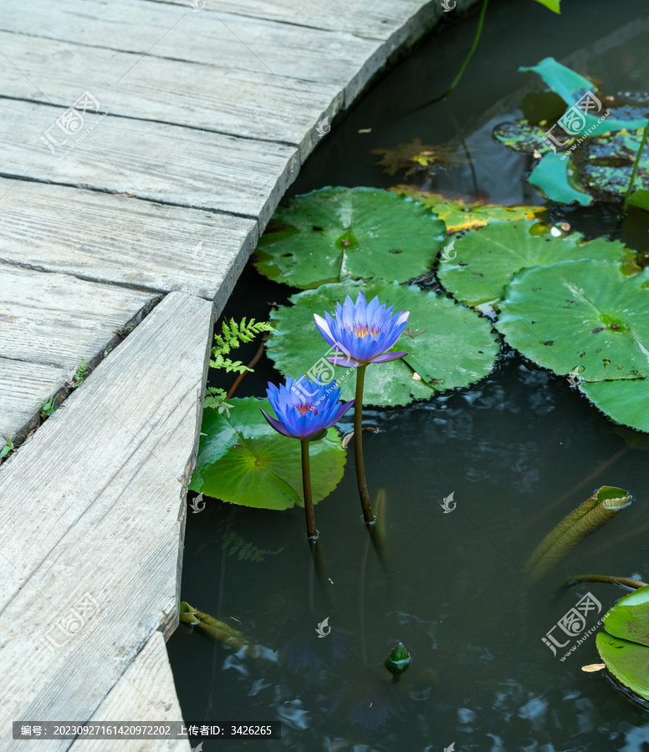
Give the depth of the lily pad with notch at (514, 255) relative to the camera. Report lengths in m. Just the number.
1.404

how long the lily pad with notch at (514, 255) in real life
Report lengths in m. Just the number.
0.290

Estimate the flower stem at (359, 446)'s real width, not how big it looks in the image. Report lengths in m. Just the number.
0.009

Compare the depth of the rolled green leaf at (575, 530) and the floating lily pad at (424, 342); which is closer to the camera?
rolled green leaf

